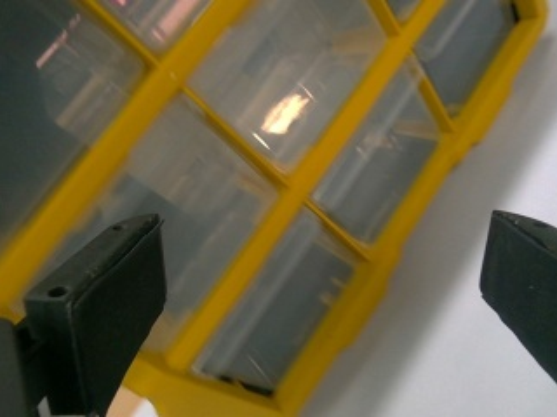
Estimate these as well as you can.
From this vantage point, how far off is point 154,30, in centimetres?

16.7 centimetres

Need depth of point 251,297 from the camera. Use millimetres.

217 millimetres

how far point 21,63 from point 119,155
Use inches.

1.9 inches

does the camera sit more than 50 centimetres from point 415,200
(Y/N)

N

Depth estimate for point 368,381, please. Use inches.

9.9 inches

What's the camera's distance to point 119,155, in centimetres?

16.4 centimetres

